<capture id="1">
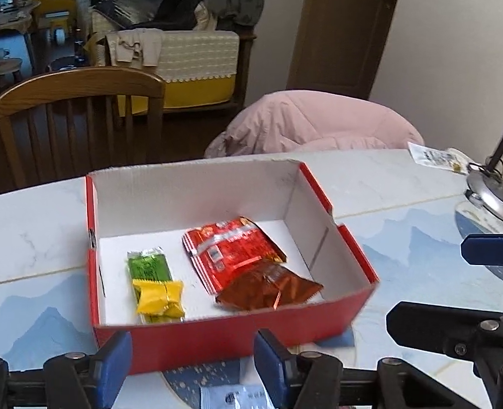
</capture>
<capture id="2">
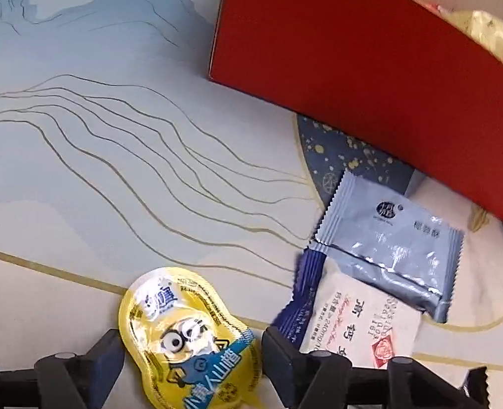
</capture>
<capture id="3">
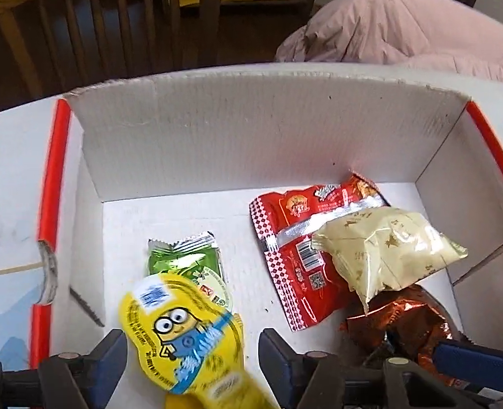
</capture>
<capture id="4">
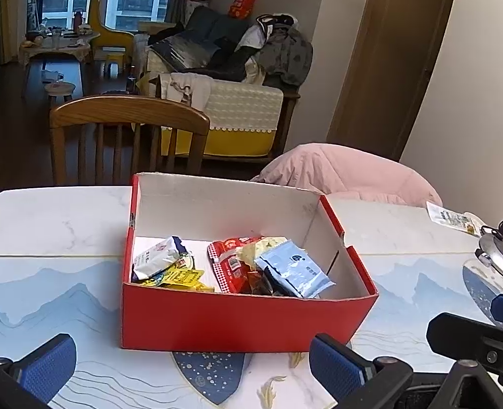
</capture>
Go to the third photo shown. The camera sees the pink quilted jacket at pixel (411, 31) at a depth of 0.565 m.
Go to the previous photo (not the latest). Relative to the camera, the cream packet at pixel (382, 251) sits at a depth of 0.196 m.
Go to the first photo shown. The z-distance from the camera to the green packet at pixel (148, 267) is 0.420 m.
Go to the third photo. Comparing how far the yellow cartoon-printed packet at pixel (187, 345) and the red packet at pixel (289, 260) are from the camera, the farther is the red packet.
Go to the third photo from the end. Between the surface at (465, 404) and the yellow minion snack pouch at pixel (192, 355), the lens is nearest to the surface at (465, 404).
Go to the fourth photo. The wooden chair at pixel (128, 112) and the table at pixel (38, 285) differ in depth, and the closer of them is the table.
